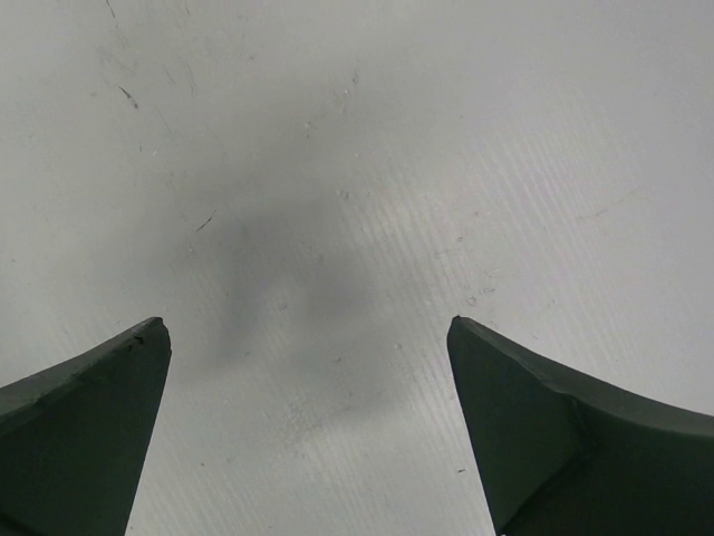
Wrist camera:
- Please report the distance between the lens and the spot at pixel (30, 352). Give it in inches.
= 8.7
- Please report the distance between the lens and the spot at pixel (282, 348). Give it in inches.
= 9.1
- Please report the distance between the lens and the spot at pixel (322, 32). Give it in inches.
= 8.6
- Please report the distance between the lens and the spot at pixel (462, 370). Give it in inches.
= 5.5
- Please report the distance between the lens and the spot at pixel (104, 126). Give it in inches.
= 8.4
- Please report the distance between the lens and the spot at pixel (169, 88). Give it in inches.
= 8.5
